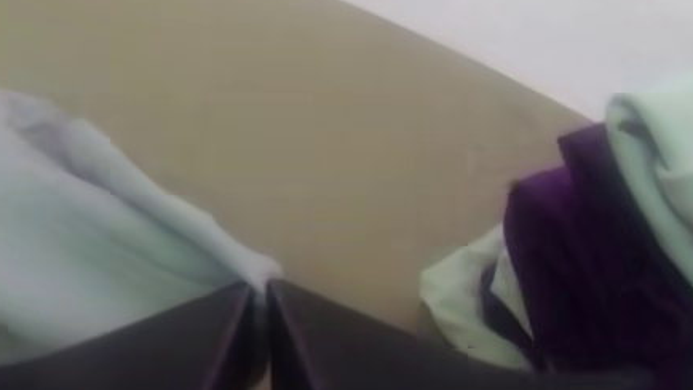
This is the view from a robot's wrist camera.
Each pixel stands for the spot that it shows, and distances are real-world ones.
pixel 637,43 → pixel 345,88 length - 33.7 centimetres
estimated depth of pixel 345,88 - 39.0 centimetres
camera-to-pixel 224,47 distance - 37.7 centimetres
pixel 224,47 distance from pixel 486,82 - 21.8 centimetres
